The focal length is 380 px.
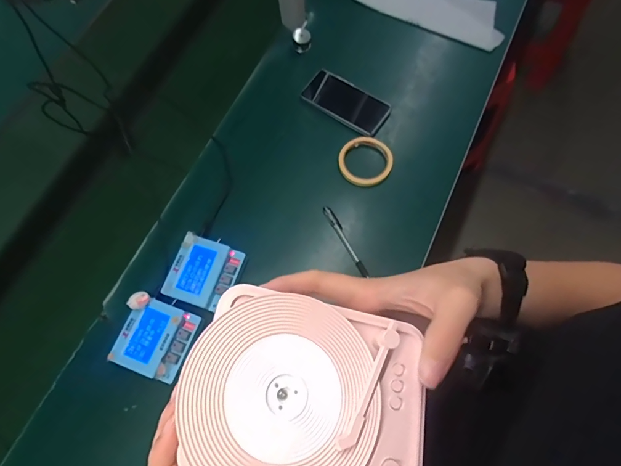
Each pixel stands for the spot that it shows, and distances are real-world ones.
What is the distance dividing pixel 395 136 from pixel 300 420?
60.7 cm

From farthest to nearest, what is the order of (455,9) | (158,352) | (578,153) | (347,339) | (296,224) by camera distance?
(578,153) > (455,9) > (296,224) > (158,352) > (347,339)

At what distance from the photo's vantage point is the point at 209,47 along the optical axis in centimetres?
77.8

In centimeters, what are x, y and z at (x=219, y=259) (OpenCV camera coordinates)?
(-14.4, 4.1, 59.4)

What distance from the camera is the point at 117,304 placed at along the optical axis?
2.023 ft

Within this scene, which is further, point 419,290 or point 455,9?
point 455,9

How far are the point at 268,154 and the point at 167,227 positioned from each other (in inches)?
8.71

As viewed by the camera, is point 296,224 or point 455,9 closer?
point 296,224

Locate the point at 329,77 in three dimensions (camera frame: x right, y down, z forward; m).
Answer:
(0.037, -0.303, 0.736)

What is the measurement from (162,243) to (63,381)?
24.9 cm

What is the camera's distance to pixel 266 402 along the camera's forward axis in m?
0.187

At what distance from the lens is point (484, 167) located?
56.82 inches

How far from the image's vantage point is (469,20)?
0.814 meters

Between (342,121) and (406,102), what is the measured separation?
0.133 m

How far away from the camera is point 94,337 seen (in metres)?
0.599

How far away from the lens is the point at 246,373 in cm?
18.8

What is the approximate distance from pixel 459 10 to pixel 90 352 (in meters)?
0.965

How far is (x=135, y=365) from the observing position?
1.781 feet

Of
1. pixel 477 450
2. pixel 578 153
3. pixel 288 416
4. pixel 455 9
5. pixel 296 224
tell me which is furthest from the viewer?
pixel 578 153

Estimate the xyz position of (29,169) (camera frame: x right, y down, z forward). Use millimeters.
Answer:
(-619, -139, 833)

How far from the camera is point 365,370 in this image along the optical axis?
0.205 metres

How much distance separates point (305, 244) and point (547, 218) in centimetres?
128.9
